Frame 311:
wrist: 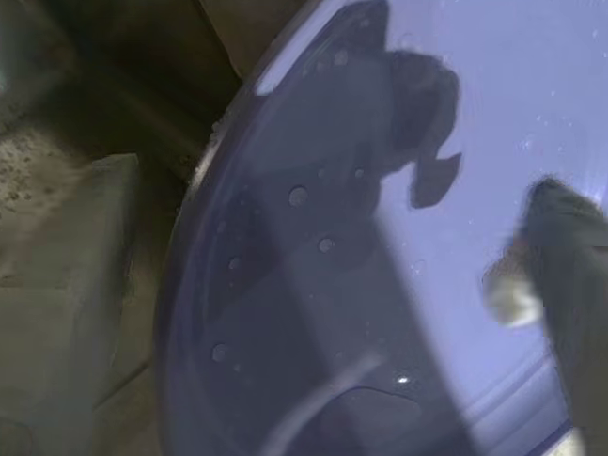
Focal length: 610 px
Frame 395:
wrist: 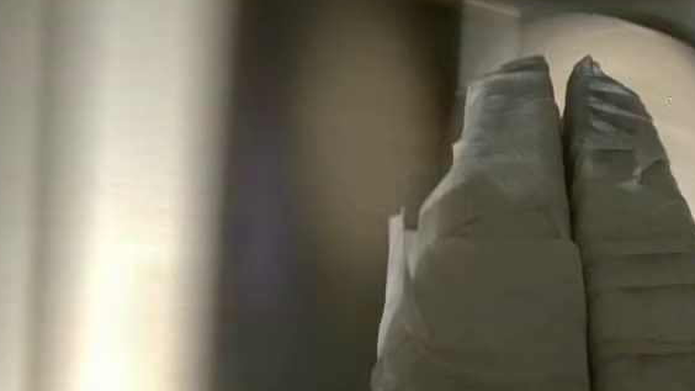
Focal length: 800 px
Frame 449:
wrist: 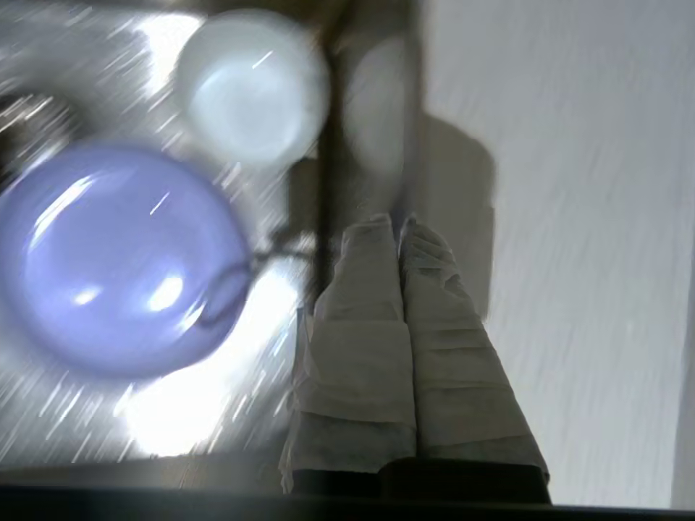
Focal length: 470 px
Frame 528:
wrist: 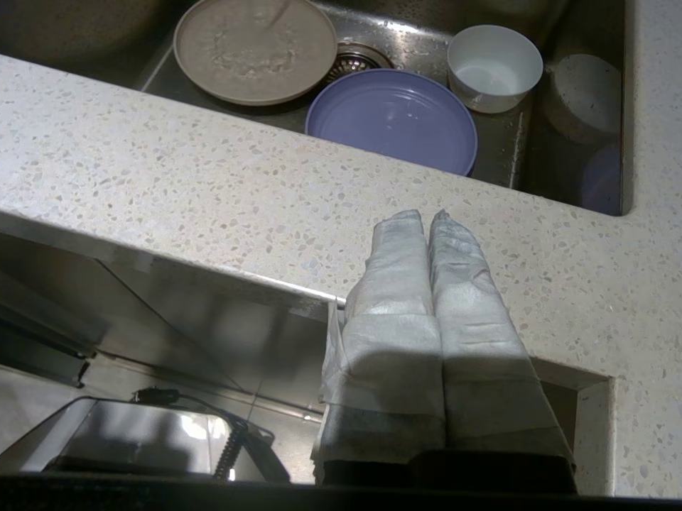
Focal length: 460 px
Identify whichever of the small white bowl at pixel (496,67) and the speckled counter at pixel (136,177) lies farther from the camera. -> The small white bowl
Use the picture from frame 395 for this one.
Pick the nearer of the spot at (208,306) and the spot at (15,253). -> The spot at (208,306)
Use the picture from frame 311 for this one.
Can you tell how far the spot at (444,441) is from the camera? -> 22.0 centimetres
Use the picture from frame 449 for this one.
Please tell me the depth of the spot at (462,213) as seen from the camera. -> 22.9 centimetres
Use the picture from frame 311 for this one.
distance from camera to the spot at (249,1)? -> 12.8 centimetres
